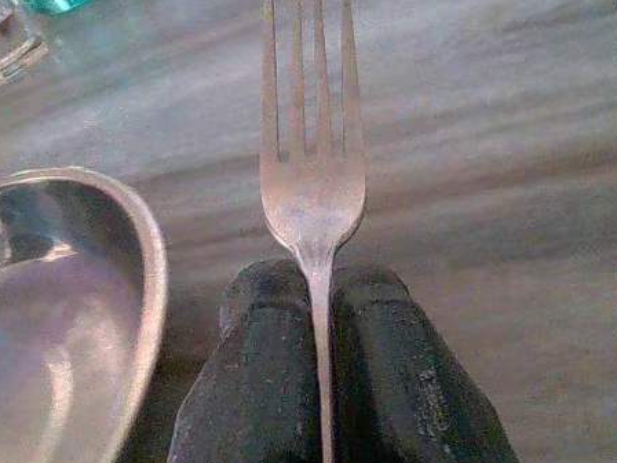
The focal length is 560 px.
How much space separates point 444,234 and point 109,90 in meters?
0.201

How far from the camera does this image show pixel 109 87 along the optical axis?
0.883 feet

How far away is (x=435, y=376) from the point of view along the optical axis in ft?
0.219

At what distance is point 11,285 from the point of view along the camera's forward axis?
167 mm

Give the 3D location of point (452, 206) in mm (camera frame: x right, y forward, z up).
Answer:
(34, 137, 6)

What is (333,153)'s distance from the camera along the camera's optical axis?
0.433 ft

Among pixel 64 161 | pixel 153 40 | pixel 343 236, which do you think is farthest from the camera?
pixel 153 40

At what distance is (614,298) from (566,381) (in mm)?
20

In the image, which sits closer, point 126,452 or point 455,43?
point 126,452

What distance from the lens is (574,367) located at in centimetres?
10.1

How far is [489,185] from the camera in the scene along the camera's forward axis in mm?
139

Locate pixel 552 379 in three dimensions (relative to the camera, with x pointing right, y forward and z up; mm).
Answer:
(43, 100, -26)

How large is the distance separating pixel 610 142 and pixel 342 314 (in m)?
0.091

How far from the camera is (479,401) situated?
0.069m

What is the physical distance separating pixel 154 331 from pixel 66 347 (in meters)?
0.063

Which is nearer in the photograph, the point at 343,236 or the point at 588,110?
the point at 343,236

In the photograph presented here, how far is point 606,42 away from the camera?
0.164 m

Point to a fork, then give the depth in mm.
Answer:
(313, 179), 124 mm
